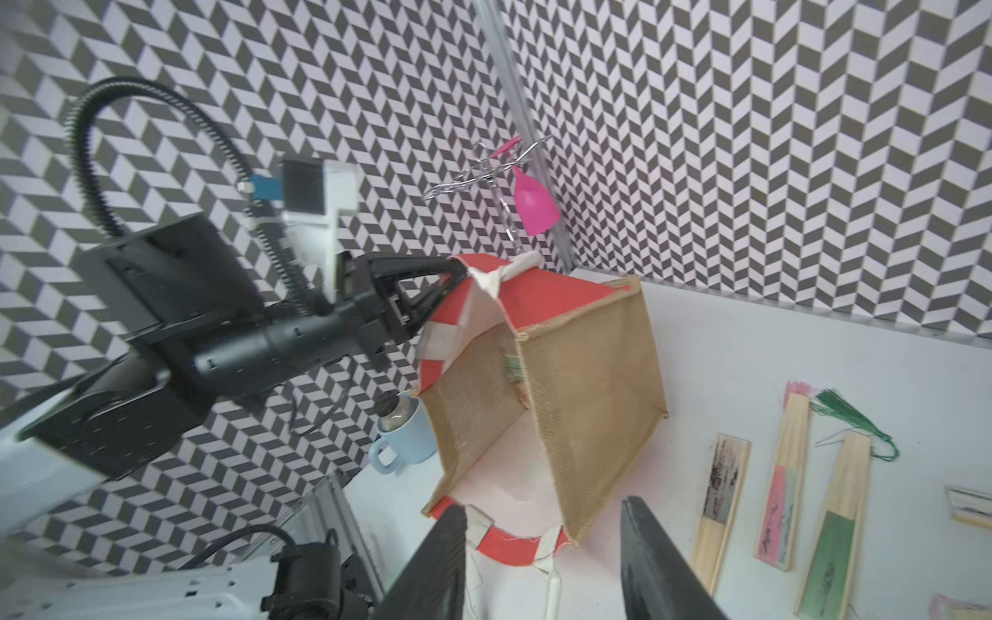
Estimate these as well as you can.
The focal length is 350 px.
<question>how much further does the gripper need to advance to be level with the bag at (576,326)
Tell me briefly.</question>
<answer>0.209 m in the pointing direction.</answer>
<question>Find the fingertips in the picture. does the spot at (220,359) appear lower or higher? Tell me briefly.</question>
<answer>In the picture, the spot at (220,359) appears higher than the fingertips.</answer>
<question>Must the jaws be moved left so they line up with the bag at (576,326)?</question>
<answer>no</answer>
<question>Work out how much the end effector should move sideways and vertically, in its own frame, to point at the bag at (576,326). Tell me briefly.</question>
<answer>It's 0.062 m right and 0.057 m down.</answer>
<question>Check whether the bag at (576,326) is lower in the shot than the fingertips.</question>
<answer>No.</answer>
